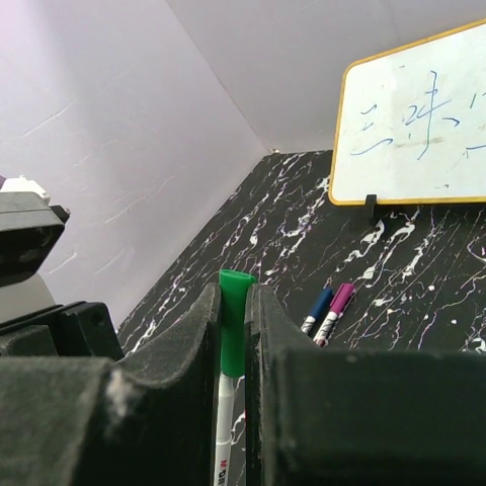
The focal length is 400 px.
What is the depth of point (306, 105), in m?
0.731
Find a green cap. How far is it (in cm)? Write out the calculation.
Location: (235, 284)
Opposite edges: (237, 271), (237, 377)
Span in the image = 377 − 271 = 106 px
True span ≈ 4.1 cm
Distance from the camera = focal length × true span ÷ span in the image = 400 × 4.1 ÷ 106 = 15.5 cm
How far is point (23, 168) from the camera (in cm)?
63.3
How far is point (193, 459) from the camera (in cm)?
6.8
